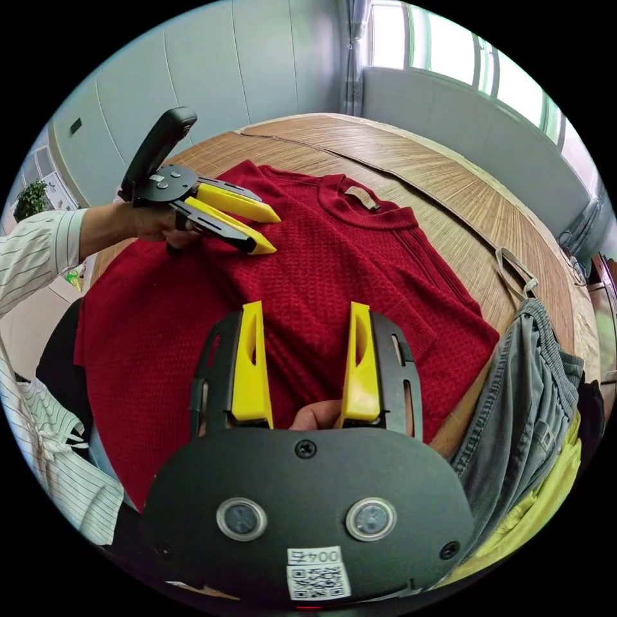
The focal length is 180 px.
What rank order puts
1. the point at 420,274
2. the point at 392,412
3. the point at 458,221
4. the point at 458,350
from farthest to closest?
the point at 458,221 > the point at 420,274 > the point at 458,350 > the point at 392,412

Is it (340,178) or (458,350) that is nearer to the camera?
(458,350)

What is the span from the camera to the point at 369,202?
0.916 feet

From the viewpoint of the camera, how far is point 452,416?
0.491ft

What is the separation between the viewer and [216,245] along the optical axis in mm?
225

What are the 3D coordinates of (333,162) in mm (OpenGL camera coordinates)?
(63, 402, -380)

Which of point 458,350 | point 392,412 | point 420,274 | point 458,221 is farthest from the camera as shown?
point 458,221

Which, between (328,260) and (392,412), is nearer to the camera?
(392,412)

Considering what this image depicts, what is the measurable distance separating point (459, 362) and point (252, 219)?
1.070ft

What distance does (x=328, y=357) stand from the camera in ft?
0.513

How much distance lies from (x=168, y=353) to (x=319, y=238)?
0.243m

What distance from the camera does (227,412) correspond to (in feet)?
0.200

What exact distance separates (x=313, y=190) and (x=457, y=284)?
11.76 inches

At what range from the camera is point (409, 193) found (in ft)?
1.045

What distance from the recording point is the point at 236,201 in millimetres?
206

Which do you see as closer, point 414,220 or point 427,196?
point 414,220

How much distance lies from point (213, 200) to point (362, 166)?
394 mm

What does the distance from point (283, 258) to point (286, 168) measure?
342 mm

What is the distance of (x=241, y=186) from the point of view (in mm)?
304

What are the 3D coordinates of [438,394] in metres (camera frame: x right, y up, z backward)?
(0.129, -0.083, -0.141)

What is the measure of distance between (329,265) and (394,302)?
8.4 cm

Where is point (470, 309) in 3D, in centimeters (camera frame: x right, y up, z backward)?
(22.0, 0.4, -18.5)

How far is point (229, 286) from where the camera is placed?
0.207m
